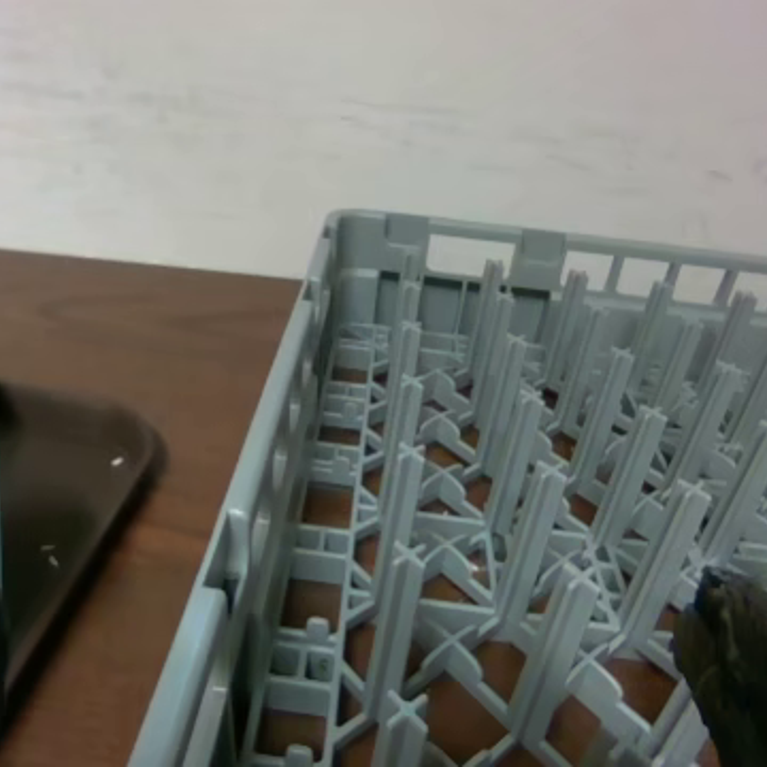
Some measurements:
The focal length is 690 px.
claw tip to the black tray at (x=77, y=448) distance (m): 0.326
